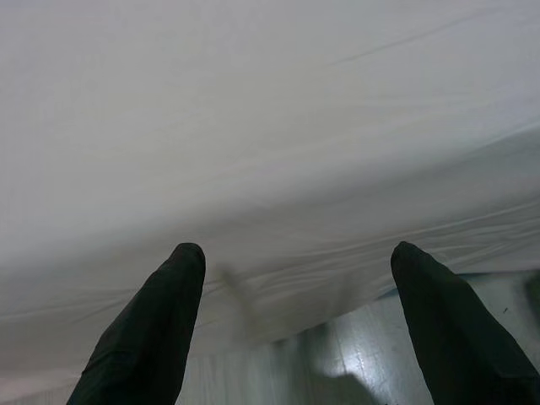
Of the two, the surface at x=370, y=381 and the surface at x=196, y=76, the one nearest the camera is the surface at x=196, y=76.
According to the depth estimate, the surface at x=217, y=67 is 18.0 cm from the camera.
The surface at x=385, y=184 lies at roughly 15.5 cm from the camera.
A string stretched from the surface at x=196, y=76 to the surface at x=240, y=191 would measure 7.1 cm.
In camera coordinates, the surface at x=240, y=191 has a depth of 15.5 cm.
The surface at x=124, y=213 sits 15.8 cm from the camera.
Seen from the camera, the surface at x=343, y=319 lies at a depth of 52.6 cm.
